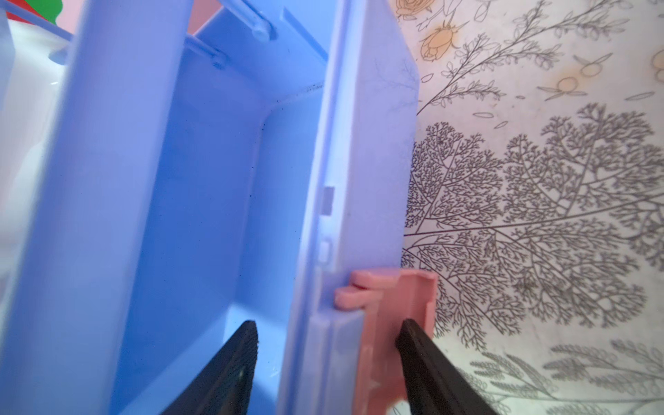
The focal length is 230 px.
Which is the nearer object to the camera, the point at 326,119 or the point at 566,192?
the point at 326,119

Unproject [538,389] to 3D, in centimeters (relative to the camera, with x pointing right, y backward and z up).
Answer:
(8.8, -9.7, -7.4)

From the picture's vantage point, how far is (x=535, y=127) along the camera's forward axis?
0.365 feet

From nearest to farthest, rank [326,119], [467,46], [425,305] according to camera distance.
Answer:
[326,119] < [425,305] < [467,46]

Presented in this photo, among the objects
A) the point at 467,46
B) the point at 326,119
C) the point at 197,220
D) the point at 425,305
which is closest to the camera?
the point at 326,119

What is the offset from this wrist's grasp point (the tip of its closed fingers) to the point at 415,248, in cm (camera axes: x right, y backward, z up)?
(4.9, -3.5, 2.6)

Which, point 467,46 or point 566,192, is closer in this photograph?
point 566,192

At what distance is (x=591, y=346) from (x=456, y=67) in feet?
0.446

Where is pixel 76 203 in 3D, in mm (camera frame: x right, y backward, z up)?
(-80, -74, -1)

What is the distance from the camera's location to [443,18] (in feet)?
0.464

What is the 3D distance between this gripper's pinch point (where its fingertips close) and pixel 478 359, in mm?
74

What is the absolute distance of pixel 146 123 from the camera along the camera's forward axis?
0.088 metres

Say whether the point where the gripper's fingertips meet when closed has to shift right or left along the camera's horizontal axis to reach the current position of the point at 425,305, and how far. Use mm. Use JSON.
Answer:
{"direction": "right", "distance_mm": 41}

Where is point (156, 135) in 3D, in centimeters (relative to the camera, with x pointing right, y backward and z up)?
(-6.8, -9.1, 2.5)

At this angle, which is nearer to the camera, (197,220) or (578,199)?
(578,199)

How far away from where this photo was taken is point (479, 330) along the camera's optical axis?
0.110 m

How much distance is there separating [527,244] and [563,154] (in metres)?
0.041

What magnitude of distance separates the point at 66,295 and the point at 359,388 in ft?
0.323

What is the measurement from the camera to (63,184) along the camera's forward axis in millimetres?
71

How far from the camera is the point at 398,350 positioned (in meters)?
0.090

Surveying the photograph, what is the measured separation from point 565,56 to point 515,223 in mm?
78

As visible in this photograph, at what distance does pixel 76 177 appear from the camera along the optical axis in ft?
0.241

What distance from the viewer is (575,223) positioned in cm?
9.9

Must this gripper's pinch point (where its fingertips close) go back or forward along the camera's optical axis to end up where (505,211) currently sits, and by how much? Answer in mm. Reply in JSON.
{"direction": "forward", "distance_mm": 18}

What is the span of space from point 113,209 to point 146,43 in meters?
0.057

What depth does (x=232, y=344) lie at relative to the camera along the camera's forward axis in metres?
0.078
